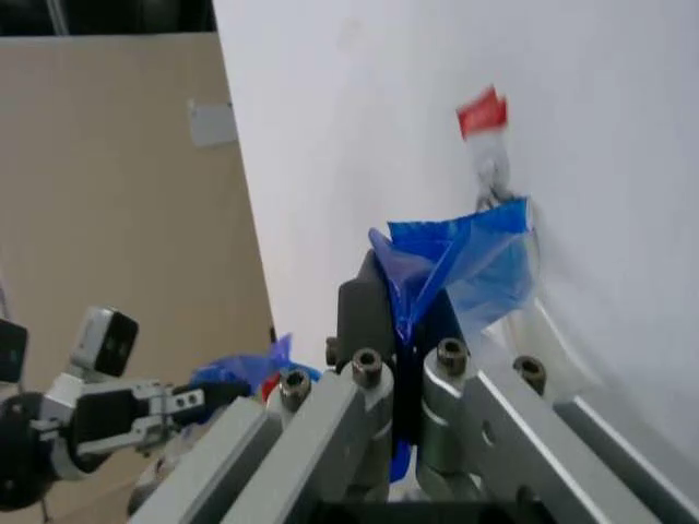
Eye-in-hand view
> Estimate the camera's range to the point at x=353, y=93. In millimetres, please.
Maybe 558 mm.
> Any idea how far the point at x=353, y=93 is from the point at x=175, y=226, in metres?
Best guess: 1.681 m.
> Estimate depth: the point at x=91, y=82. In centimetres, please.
It's 179.3 cm away.
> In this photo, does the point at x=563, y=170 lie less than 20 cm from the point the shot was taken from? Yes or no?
No
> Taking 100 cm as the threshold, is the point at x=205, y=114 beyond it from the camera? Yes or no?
Yes
